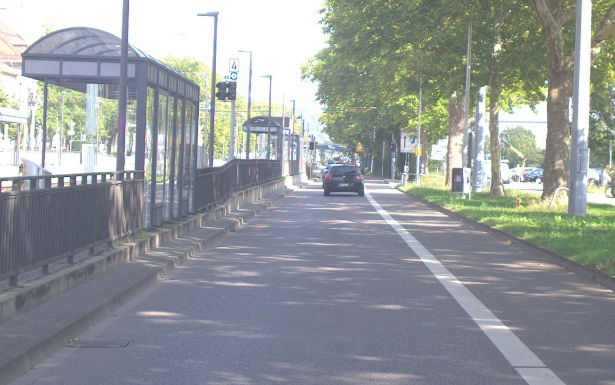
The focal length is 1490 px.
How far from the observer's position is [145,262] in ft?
64.4

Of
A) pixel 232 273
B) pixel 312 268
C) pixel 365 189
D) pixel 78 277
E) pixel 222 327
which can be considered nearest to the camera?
pixel 222 327

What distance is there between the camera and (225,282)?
18.7 m

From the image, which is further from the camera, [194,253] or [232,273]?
[194,253]

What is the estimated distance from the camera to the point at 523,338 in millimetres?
13213

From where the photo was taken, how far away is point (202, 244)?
80.6 feet

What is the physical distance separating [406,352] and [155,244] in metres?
9.37

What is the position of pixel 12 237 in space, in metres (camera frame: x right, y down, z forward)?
(-2.45, 0.37, 12.37)

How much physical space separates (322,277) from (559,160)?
25682 millimetres

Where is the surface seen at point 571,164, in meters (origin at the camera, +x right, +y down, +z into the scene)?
(7.82, -0.82, 44.04)

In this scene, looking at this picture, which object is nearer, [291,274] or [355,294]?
[355,294]

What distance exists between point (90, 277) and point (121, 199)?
10.4 ft

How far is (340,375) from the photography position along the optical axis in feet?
35.2

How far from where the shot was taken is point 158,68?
857 inches

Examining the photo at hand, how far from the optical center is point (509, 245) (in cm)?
2760

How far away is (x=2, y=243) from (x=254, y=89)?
32.0m

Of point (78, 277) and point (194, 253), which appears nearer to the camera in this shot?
point (78, 277)

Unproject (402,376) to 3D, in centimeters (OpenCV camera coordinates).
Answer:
(68, 131, 1071)

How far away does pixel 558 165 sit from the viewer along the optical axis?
145 ft

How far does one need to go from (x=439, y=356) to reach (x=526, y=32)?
46.5 m

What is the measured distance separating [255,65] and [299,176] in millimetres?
33062

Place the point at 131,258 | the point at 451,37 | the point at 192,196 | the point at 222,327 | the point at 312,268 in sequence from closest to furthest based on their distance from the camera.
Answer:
the point at 222,327
the point at 131,258
the point at 312,268
the point at 192,196
the point at 451,37

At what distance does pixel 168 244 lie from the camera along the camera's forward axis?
22545 millimetres
